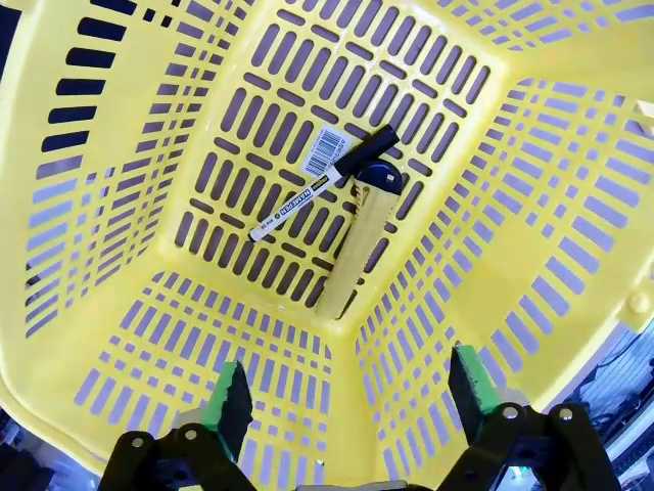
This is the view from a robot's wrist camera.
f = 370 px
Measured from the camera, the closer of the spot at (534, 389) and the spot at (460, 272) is the spot at (534, 389).
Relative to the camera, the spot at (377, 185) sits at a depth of 27 cm.
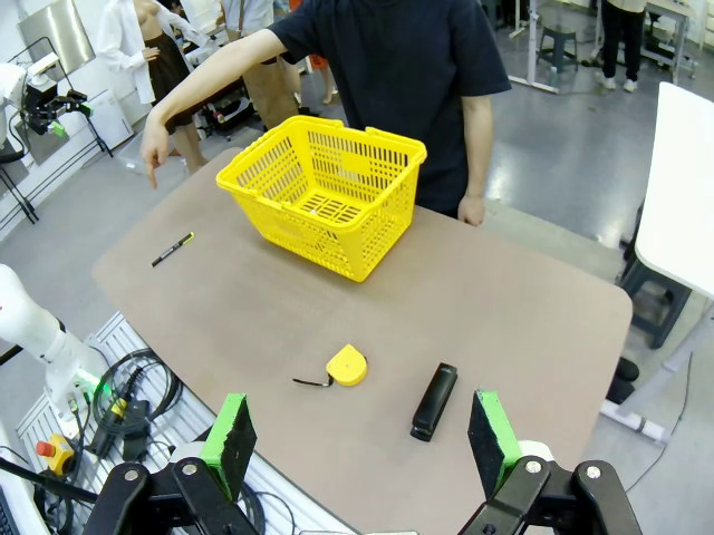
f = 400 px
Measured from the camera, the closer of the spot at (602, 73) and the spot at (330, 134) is the spot at (330, 134).
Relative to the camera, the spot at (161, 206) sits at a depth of 108 cm.
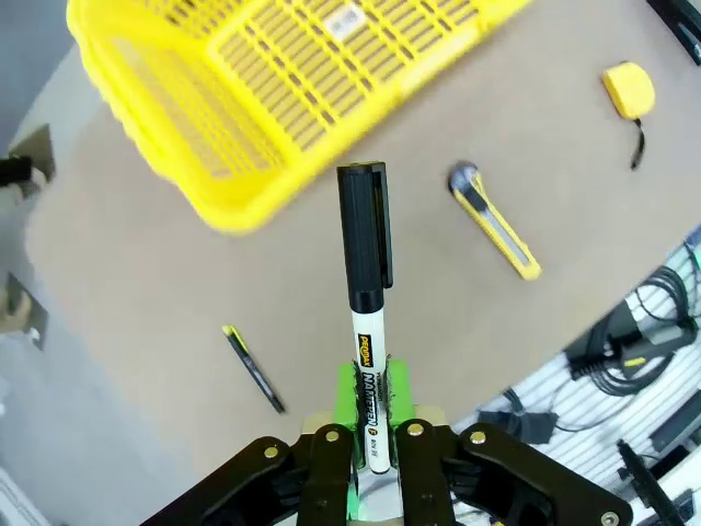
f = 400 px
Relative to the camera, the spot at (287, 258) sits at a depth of 44 cm.
